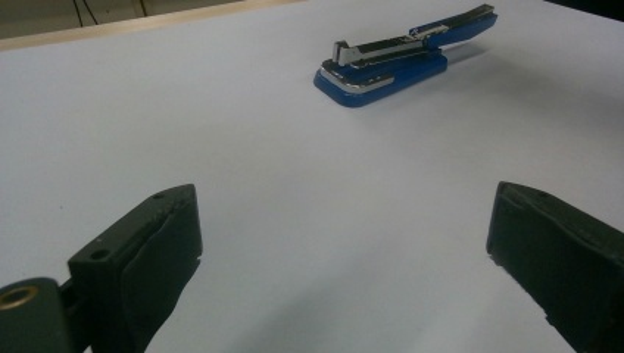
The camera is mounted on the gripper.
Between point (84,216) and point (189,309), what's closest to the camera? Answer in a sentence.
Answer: In this photo, of point (84,216) and point (189,309), the one closer to the camera is point (189,309).
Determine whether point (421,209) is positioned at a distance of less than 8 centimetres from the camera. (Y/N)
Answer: N.
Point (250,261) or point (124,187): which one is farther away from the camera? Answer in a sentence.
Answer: Ranking point (250,261) and point (124,187) by depth, the farther comes out as point (124,187).
